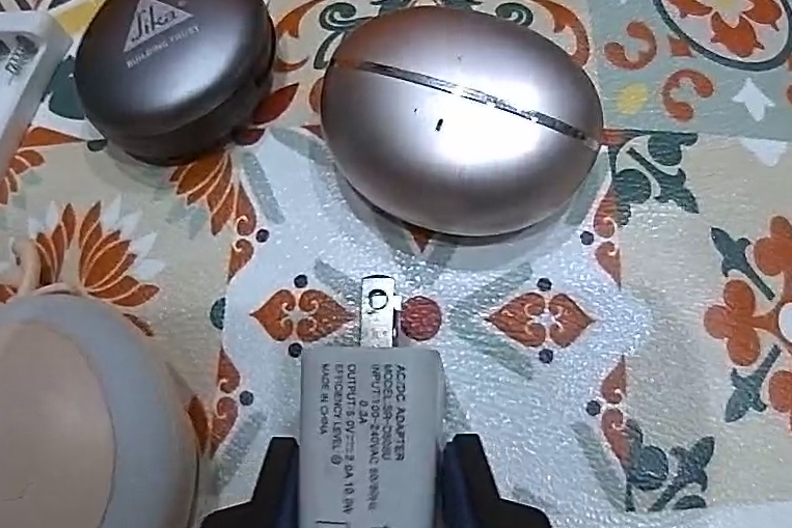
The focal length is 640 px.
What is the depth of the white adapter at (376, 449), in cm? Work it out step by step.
Actual span ≈ 2.2 cm
Opposite edges: (298, 449), (438, 450)
Span in the image = √((438 − 298)² + (450 − 449)²) = 140 px
Depth = focal length × actual span ÷ span in the image = 640 × 2.2 ÷ 140 = 10.1 cm
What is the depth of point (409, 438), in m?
0.101
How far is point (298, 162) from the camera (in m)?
0.158
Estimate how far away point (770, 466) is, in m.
0.123
